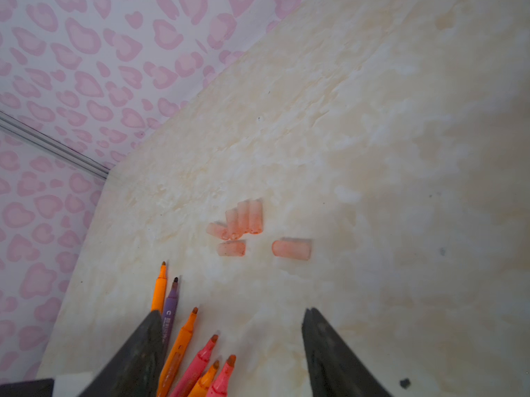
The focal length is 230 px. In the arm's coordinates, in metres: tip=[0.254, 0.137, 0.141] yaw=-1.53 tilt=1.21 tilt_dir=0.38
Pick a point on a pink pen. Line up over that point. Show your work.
Pink pen: pixel (197, 365)
Where the gripper would land: (348, 342)
Error right in the picture: about -0.154 m
Error up in the picture: about -0.013 m
Picture right, in the arm's axes = (cos(yaw), sin(yaw)) = (cos(-1.53), sin(-1.53)) = (0.041, -0.999)
Picture up, in the arm's axes = (-sin(yaw), cos(yaw)) = (0.999, 0.041)
Move = error right * picture right + error up * picture up = -0.154 * (0.041, -0.999) + (-0.013) * (0.999, 0.041) = (-0.019, 0.153) m
Goal = tip + move = (0.254, 0.137) + (-0.019, 0.153) = (0.235, 0.290) m
Distance to move = sqrt((-0.019)^2 + 0.153^2) = 0.154 m
Lined up already (within 0.02 m)? 0.154 >= 0.02, so no
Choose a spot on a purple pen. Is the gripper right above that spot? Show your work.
Purple pen: pixel (172, 299)
Where the gripper would land: (348, 342)
Error right in the picture: about -0.212 m
Error up in the picture: about 0.056 m
Picture right, in the arm's axes = (cos(yaw), sin(yaw)) = (cos(-1.53), sin(-1.53)) = (0.041, -0.999)
Picture up, in the arm's axes = (-sin(yaw), cos(yaw)) = (0.999, 0.041)
Move = error right * picture right + error up * picture up = -0.212 * (0.041, -0.999) + 0.056 * (0.999, 0.041) = (0.047, 0.214) m
Goal = tip + move = (0.254, 0.137) + (0.047, 0.214) = (0.301, 0.351) m
Distance to move = sqrt(0.047^2 + 0.214^2) = 0.219 m
Lined up (within 0.02 m)? 0.219 >= 0.02, so no
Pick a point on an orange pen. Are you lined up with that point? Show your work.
Orange pen: pixel (172, 364)
Where the gripper would land: (348, 342)
Error right in the picture: about -0.197 m
Error up in the picture: about -0.012 m
Picture right, in the arm's axes = (cos(yaw), sin(yaw)) = (cos(-1.53), sin(-1.53)) = (0.041, -0.999)
Picture up, in the arm's axes = (-sin(yaw), cos(yaw)) = (0.999, 0.041)
Move = error right * picture right + error up * picture up = -0.197 * (0.041, -0.999) + (-0.012) * (0.999, 0.041) = (-0.020, 0.196) m
Goal = tip + move = (0.254, 0.137) + (-0.020, 0.196) = (0.234, 0.333) m
Distance to move = sqrt((-0.020)^2 + 0.196^2) = 0.197 m
Lined up (within 0.02 m)? 0.197 >= 0.02, so no
